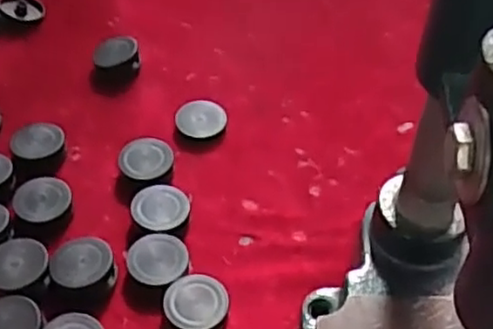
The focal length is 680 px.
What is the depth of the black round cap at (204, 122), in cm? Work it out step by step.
Edge pixels: (174, 119), (228, 119)
True size ≈ 3.5 cm
Size in pixels = 228 - 174 = 54 px
Distance = focal length × true size / size in pixels = 680 × 3.5 / 54 = 44.1 cm
